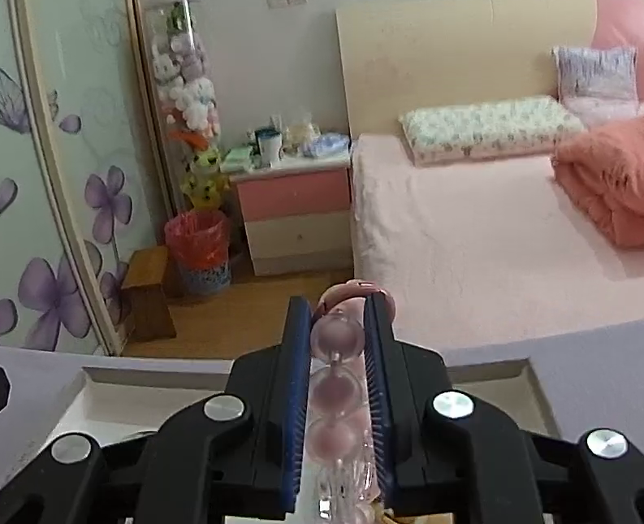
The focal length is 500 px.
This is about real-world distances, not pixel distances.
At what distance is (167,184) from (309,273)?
0.808 m

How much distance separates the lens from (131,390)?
352mm

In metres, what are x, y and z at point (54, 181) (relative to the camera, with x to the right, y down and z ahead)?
(-0.826, -0.221, 1.378)

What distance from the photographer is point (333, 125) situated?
7.004 ft

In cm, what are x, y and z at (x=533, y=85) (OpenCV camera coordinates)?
(91.1, -73.5, 192.4)

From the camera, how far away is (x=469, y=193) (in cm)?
141.8

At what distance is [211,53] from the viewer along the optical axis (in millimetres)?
2016

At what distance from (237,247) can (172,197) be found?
0.440 meters

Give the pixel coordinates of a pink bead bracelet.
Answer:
(339, 436)

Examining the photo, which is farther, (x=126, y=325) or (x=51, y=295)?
(x=126, y=325)

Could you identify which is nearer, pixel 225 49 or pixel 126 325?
pixel 126 325

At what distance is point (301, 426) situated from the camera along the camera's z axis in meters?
0.082

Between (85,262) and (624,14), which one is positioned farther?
(624,14)

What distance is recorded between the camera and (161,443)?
2.76 inches

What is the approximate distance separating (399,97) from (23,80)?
1.450 meters

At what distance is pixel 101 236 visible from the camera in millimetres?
1656

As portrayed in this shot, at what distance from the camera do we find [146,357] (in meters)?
1.657

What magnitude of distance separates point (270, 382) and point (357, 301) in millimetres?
45
